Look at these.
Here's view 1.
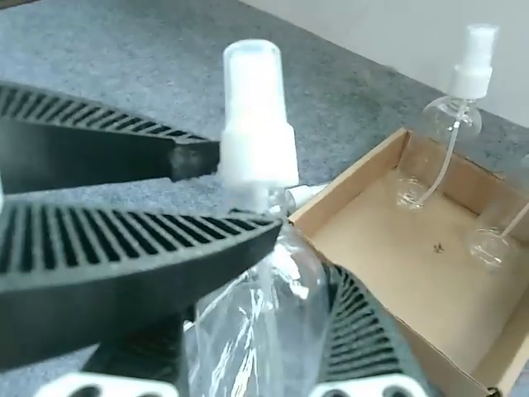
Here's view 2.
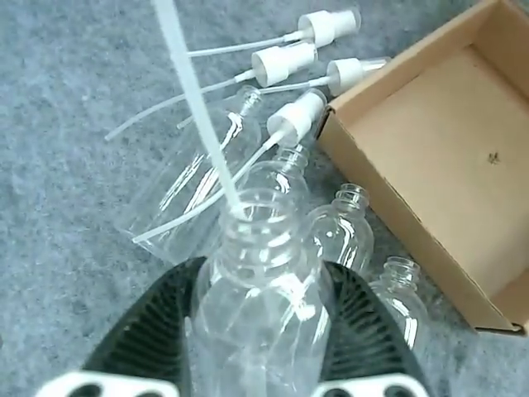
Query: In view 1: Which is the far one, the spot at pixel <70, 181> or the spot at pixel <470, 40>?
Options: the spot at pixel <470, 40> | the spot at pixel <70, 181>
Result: the spot at pixel <470, 40>
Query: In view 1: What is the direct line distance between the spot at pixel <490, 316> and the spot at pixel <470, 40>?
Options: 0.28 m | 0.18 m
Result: 0.18 m
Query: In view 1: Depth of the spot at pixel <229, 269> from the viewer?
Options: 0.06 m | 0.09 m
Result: 0.09 m
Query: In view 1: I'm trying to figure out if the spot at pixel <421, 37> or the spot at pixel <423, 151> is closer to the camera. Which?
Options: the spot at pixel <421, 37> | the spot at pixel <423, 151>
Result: the spot at pixel <423, 151>
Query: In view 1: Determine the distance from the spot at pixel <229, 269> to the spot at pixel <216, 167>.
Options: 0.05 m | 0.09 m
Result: 0.05 m
